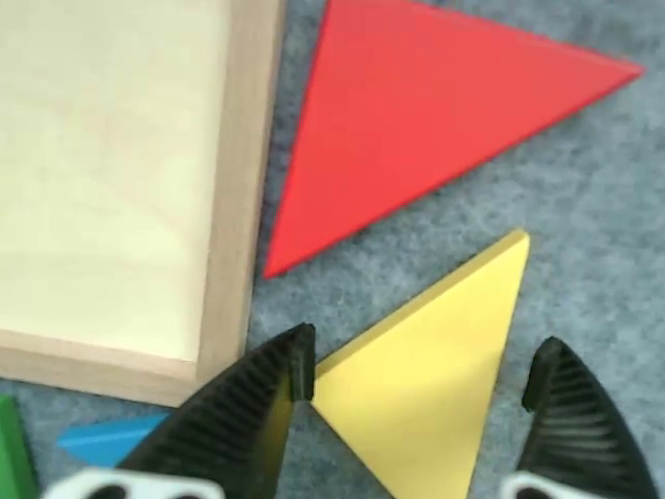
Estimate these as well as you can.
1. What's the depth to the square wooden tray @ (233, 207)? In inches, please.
Approximately 4.4 inches.
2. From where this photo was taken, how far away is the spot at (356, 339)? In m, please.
0.124 metres.
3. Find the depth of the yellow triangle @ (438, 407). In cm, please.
About 12.0 centimetres.
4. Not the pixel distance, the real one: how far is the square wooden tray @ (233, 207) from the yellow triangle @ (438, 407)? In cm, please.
Straight line: 7.2 centimetres.
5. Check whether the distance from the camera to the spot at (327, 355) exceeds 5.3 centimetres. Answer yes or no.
Yes.
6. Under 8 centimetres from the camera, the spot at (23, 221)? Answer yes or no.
No.
